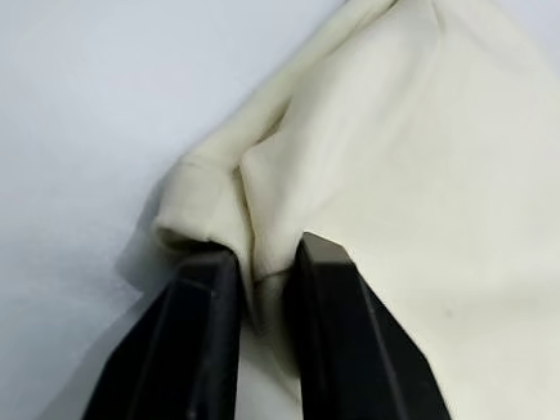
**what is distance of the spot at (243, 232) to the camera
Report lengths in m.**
about 0.085 m

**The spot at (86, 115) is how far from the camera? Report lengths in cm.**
about 9.0 cm

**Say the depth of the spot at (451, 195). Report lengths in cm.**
about 13.7 cm

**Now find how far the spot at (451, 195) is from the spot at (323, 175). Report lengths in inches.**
about 2.4 in

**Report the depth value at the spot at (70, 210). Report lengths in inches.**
about 3.3 in

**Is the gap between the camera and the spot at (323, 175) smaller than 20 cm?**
yes

